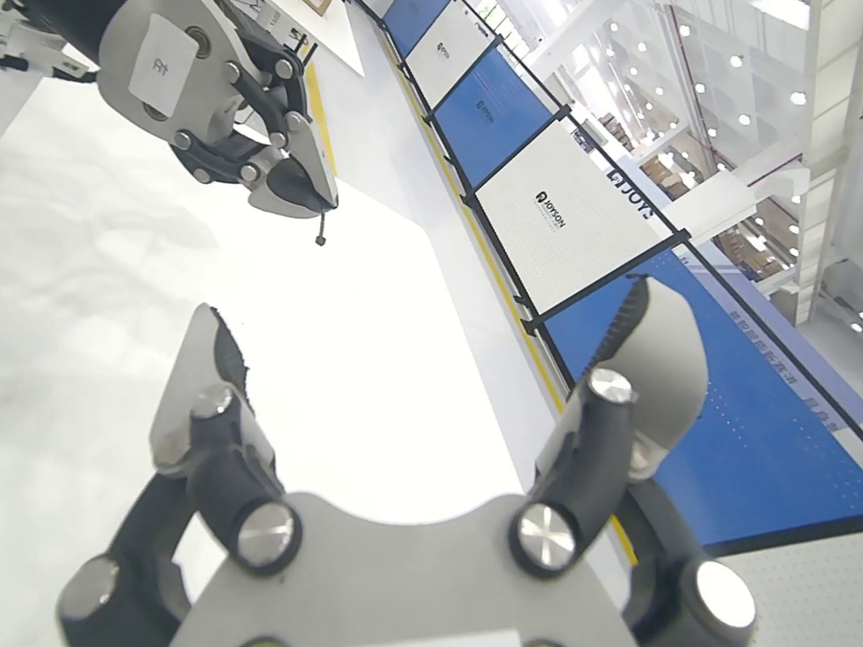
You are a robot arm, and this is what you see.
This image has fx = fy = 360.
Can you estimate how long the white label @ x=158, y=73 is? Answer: 3.7 cm.
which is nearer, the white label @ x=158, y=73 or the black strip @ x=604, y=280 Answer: The white label.
